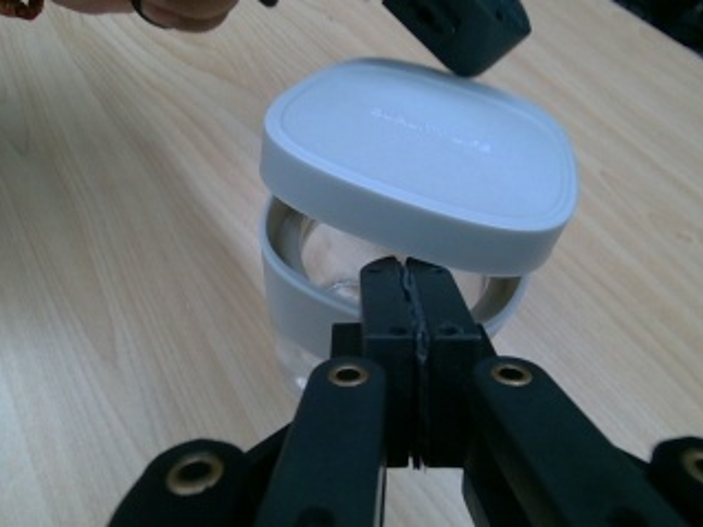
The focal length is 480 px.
pixel of the lid ... x=418, y=161
pixel of the jar ... x=337, y=308
